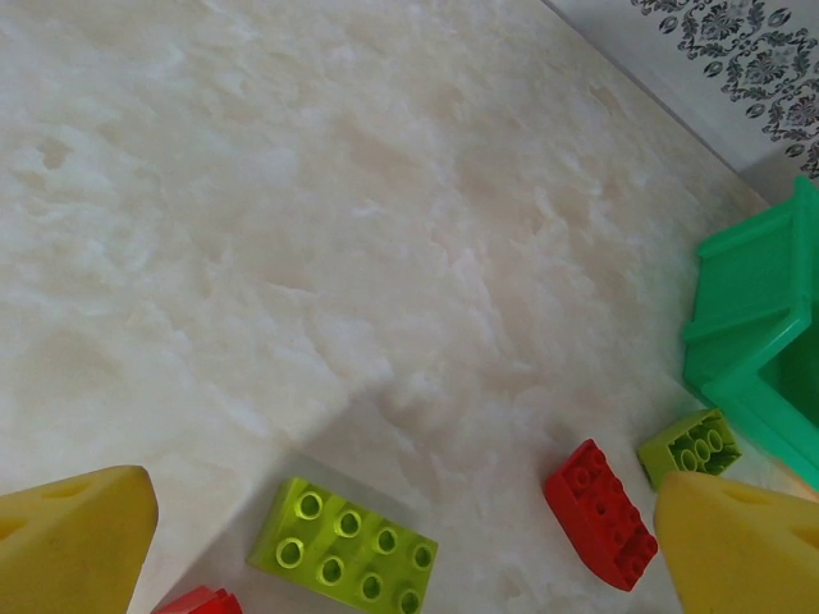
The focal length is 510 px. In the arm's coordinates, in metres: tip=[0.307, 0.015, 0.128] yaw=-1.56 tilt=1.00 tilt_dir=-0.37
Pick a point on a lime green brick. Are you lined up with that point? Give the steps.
Lime green brick: pixel (343, 544)
Going straight down, the gripper lands at: (247, 519)
Offset right in the image: about 0.030 m
Offset up in the image: about -0.007 m
Image right, in the arm's axes = (cos(yaw), sin(yaw)) = (cos(-1.56), sin(-1.56)) = (0.011, -1.000)
Image up, in the arm's axes = (-sin(yaw), cos(yaw)) = (1.000, 0.011)
Move = offset right * image right + offset up * image up = 0.030 * (0.011, -1.000) + (-0.007) * (1.000, 0.011) = (-0.007, -0.030) m
Goal = tip + move = (0.307, 0.015) + (-0.007, -0.030) = (0.300, -0.015) m
Distance to move = sqrt((-0.007)^2 + (-0.030)^2) = 0.031 m
Lined up (within 0.02 m)? 0.031 >= 0.02, so no
